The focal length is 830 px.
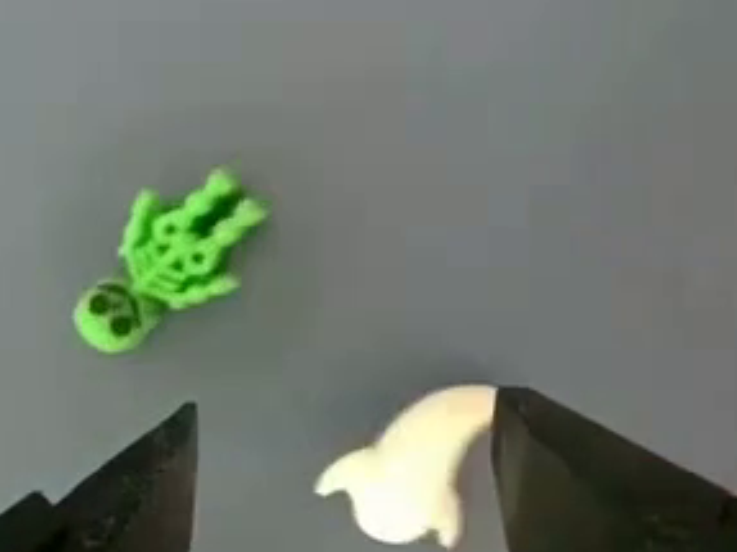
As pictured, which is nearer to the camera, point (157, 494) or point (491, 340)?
point (157, 494)

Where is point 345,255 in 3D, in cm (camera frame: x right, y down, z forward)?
(-0.4, -0.3, 13.8)

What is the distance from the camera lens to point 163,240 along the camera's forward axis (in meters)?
0.126

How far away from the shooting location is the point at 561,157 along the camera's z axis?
14.0 centimetres

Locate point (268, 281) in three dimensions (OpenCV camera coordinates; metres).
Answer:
(-0.017, 0.001, 0.138)

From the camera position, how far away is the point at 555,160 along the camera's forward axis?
0.140 m

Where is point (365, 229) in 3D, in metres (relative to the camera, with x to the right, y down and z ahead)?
(-0.001, -0.008, 0.138)

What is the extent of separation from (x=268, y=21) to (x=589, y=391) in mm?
80

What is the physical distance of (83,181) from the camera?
13.4cm

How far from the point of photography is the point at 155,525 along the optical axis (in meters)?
0.078

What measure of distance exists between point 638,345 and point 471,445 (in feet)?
0.104

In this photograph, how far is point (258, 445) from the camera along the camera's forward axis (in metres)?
0.140

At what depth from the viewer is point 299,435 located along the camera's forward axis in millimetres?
140

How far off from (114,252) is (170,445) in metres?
0.060

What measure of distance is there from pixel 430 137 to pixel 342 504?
0.063 m

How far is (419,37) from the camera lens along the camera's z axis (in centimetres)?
13.7

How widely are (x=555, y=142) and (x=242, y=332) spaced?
0.195 ft

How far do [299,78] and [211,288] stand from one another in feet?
0.123

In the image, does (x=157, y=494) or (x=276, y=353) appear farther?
(x=276, y=353)

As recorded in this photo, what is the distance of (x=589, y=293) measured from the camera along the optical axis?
0.142 m
